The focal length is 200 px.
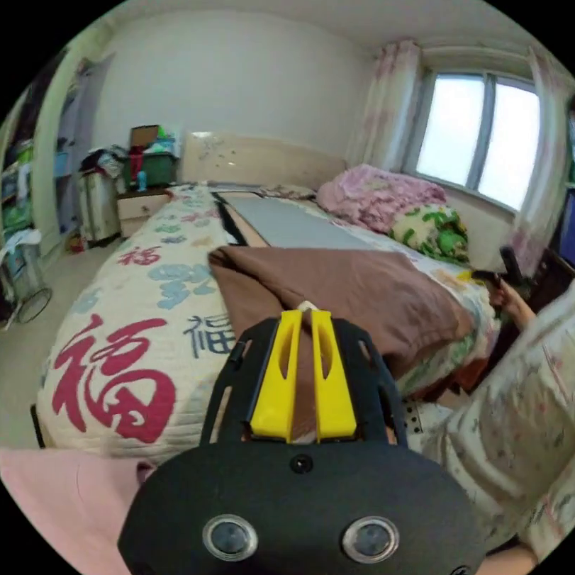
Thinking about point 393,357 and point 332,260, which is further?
point 332,260

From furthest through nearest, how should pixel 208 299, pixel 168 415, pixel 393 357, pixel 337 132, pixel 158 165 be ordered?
1. pixel 337 132
2. pixel 158 165
3. pixel 208 299
4. pixel 393 357
5. pixel 168 415

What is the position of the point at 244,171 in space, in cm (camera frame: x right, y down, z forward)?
(-63.2, -165.7, 258.8)

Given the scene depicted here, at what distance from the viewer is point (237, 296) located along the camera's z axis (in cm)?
40.9

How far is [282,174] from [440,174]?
2.210 m

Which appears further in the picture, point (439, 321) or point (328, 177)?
point (328, 177)

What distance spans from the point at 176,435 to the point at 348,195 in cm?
195.3

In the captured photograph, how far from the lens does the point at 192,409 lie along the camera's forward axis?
220 mm

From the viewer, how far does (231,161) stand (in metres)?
2.458

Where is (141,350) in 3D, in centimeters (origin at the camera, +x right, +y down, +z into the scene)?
(-23.0, 9.1, 25.3)

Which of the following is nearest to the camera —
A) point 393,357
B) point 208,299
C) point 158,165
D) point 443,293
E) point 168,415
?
point 168,415

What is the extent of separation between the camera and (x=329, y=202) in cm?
186.4

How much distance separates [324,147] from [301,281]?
10.594 feet

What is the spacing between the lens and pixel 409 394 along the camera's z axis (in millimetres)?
548

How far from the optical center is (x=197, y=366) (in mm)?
268

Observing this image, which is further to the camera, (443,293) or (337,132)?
(337,132)

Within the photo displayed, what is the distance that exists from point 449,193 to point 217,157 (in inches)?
115.72

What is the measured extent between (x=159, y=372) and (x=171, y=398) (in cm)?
4.3

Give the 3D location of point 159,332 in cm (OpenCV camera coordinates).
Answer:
(-22.2, 7.2, 29.8)

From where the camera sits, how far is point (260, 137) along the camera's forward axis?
2.430 meters

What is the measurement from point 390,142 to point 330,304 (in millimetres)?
2840

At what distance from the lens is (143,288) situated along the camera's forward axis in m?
0.405

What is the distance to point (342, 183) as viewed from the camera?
187.1cm
